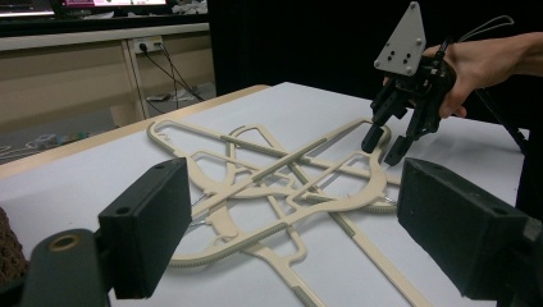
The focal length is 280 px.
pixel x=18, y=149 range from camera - 183 centimetres
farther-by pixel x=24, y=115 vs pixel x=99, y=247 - 126 centimetres
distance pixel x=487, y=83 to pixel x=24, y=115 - 176 centimetres
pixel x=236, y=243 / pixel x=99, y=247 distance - 19 centimetres
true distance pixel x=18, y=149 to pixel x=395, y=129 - 232 centimetres
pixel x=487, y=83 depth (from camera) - 34 centimetres
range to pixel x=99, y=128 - 200 centimetres
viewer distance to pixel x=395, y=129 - 47 centimetres
